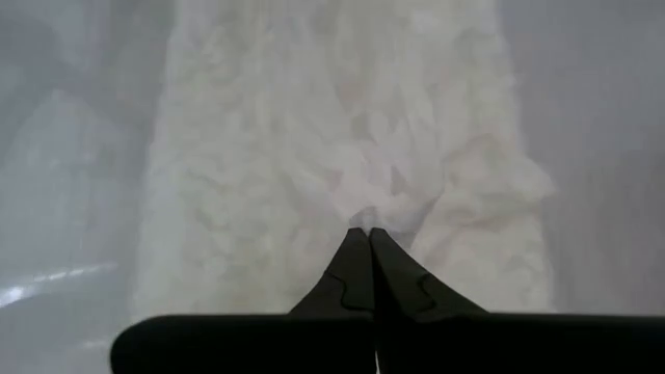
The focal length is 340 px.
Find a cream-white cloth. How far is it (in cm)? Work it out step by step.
Pixel: (336, 124)
Endpoints: (149, 159), (523, 155)
Size in the image = sqrt((523 - 149)**2 + (159 - 155)**2) = 374 px
Real size ~ 23.2 cm
Distance = focal length * real size / size in the image = 340 * 23.2 / 374 = 21.1 cm
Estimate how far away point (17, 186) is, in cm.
22.4
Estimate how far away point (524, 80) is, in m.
0.224
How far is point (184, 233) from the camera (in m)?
0.203
